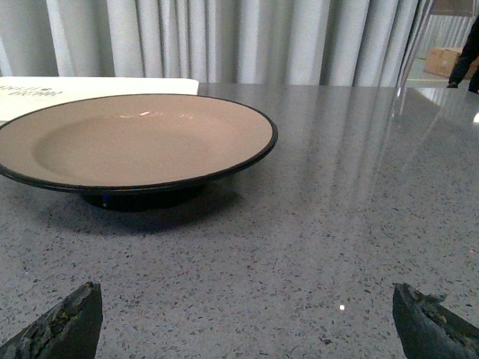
(1) Would moving the gripper 60 centimeters in its pointing direction leave it still before the plate at x=135, y=144?
Solution: No.
(2) Is the plate at x=135, y=144 on the left or right of the gripper as seen in the photo?
Solution: Left.
